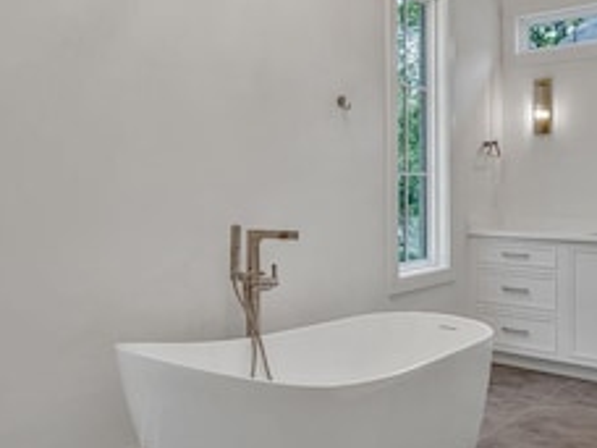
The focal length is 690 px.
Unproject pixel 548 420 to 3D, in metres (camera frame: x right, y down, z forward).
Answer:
(1.30, 1.00, 3.56)

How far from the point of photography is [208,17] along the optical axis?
2918 millimetres

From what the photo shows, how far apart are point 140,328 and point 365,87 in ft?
6.05

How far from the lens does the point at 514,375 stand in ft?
14.4

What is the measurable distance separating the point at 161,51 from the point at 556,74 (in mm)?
3071

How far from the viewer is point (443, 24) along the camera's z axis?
14.4ft

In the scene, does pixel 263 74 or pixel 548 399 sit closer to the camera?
pixel 263 74

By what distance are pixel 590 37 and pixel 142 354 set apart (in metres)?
3.80

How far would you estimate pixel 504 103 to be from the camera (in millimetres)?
4934

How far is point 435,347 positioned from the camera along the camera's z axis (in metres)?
3.21

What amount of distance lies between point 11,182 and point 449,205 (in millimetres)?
2878

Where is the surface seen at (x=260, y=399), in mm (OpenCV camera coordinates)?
(-103, 498, 2027)

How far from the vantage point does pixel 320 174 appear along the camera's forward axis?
352 cm

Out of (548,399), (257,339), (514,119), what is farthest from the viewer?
(514,119)

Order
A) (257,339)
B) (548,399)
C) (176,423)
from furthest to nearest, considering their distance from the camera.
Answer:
(548,399) > (257,339) > (176,423)

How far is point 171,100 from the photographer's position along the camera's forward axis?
9.18 feet

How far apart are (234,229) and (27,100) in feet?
3.06

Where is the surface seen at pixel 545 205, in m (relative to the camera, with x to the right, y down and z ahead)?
(1.76, -0.14, 4.77)

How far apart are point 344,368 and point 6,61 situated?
1906 mm

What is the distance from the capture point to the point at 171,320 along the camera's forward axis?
112 inches

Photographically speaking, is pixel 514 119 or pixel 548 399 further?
pixel 514 119

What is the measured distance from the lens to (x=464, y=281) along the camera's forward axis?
181 inches

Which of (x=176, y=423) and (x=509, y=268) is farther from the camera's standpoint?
(x=509, y=268)
